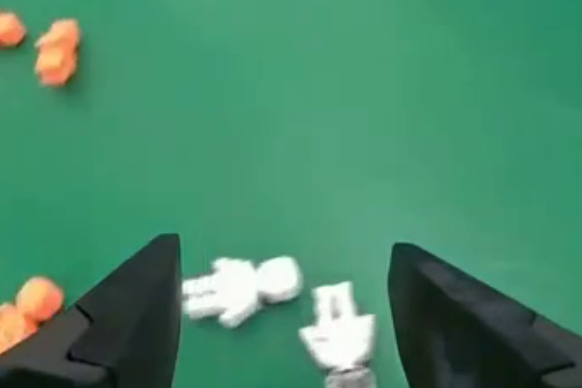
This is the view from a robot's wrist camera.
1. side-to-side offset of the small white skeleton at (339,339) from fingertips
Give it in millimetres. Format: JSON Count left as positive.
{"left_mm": -19}
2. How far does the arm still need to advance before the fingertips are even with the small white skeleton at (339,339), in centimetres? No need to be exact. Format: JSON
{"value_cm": 3}
